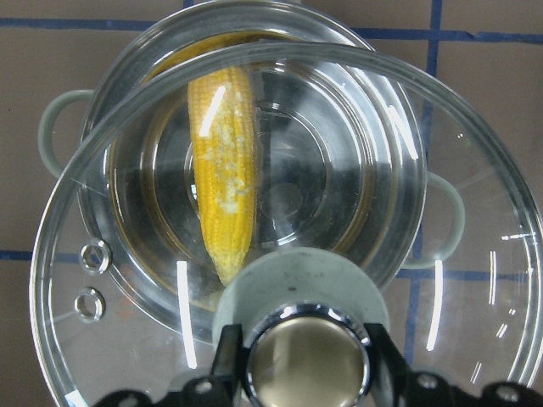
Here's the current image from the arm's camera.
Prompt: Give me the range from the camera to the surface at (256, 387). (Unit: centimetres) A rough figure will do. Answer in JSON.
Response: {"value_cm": 13}

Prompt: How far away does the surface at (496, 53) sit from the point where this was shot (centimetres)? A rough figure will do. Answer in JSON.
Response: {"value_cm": 38}

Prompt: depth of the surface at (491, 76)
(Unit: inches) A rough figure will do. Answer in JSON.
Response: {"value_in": 15}

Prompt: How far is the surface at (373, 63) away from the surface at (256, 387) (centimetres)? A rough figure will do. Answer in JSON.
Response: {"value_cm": 14}

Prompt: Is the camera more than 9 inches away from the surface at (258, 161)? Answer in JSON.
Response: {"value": true}

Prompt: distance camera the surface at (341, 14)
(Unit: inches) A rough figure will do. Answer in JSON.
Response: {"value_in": 15}

